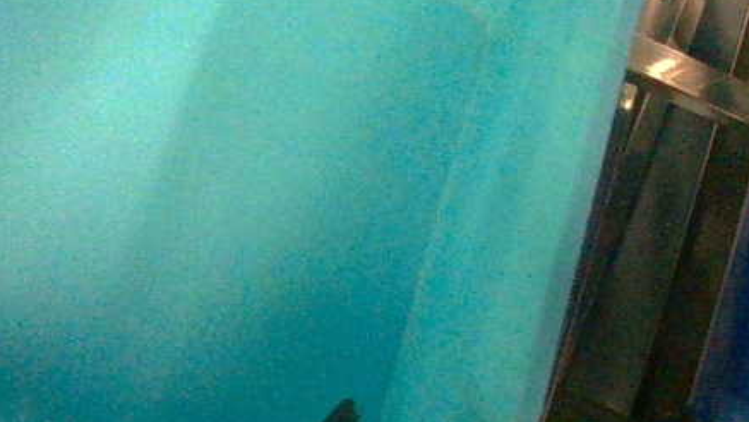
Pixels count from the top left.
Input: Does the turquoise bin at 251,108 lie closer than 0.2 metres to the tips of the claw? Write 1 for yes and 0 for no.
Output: 1
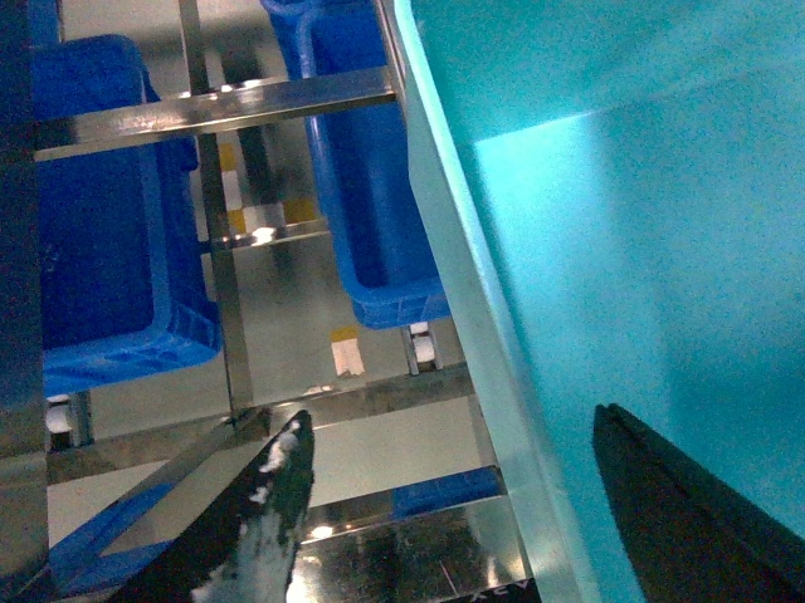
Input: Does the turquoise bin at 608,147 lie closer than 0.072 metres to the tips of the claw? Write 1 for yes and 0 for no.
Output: 0
